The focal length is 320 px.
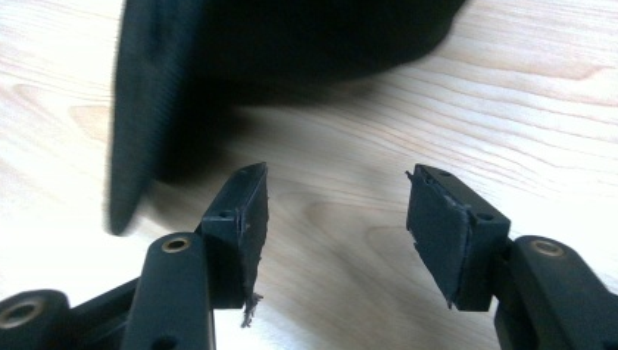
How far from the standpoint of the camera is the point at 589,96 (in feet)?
0.520

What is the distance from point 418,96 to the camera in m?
0.172

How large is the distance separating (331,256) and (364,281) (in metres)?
0.017

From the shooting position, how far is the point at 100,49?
0.747ft

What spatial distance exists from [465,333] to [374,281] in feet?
0.127

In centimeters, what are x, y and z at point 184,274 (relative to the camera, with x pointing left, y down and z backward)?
(2.4, 1.9, -6.0)

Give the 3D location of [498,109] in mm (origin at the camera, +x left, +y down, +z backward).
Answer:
(-96, -33, -162)

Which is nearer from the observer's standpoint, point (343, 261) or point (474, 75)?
point (343, 261)

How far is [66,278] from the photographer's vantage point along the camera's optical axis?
0.508ft

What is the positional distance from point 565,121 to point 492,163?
44 millimetres

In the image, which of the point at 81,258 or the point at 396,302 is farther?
the point at 81,258

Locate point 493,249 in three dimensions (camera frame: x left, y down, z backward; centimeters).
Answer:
(-4.2, 1.7, -7.2)

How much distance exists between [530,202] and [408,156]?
0.056m

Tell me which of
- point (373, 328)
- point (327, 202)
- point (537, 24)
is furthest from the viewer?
point (537, 24)

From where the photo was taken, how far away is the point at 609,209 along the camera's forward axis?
0.444 ft

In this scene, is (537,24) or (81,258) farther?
(537,24)

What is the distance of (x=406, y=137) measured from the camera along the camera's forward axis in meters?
0.163

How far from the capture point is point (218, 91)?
0.194 meters

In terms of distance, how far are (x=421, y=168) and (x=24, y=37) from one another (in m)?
0.316

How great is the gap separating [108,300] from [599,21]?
0.254 metres

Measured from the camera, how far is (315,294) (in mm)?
137

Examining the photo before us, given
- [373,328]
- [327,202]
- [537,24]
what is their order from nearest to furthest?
[373,328], [327,202], [537,24]

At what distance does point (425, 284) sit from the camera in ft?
0.435
